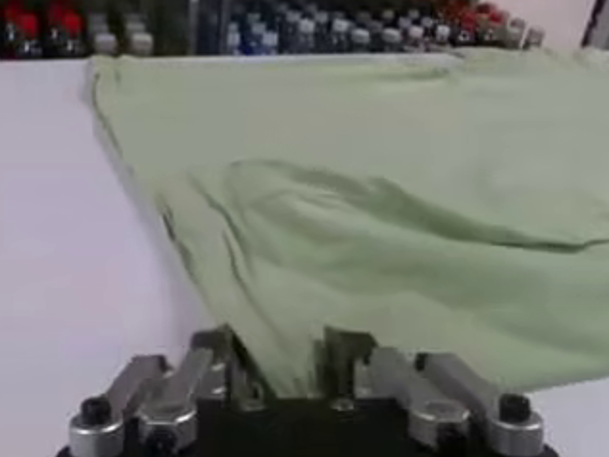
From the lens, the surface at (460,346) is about 26 cm away.
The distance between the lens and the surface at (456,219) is 33 cm.
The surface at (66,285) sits 25 cm from the camera.
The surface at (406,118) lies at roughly 45 cm from the camera.
